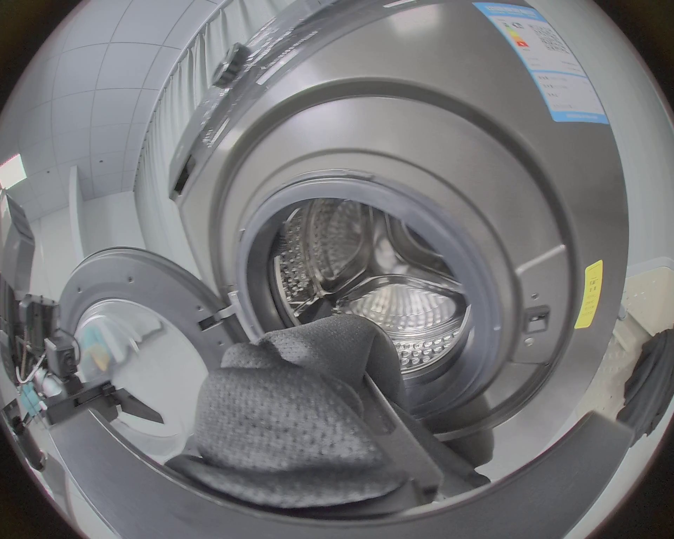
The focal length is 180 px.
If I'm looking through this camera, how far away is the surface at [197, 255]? 30cm.
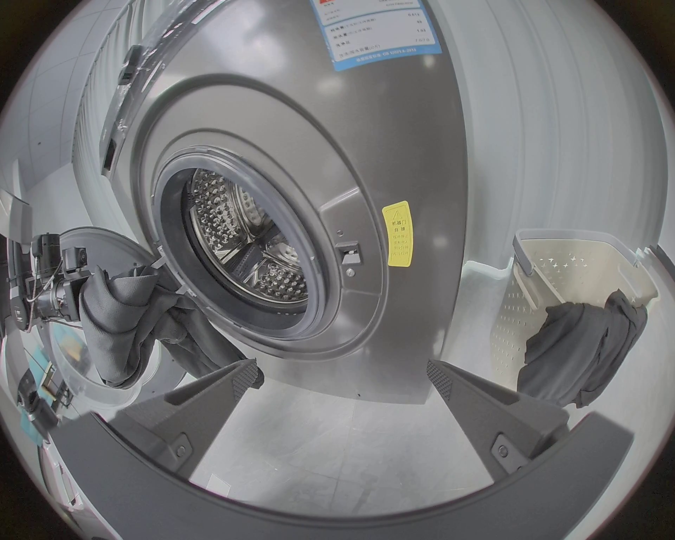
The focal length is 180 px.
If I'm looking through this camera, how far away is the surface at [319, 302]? 22cm.
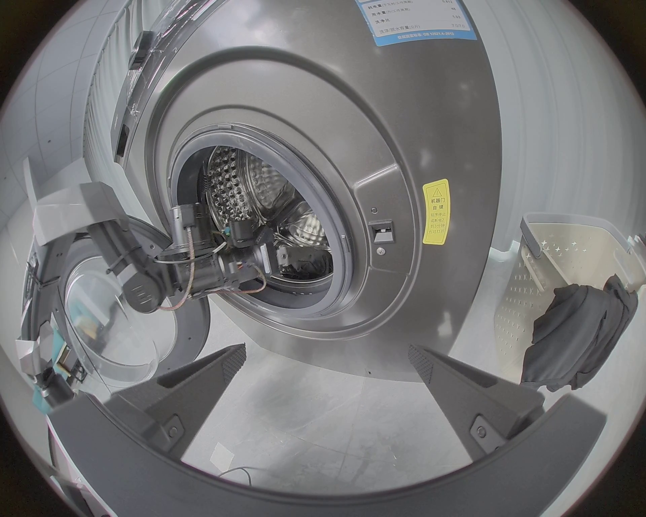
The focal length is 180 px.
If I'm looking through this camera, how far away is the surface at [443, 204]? 11cm.
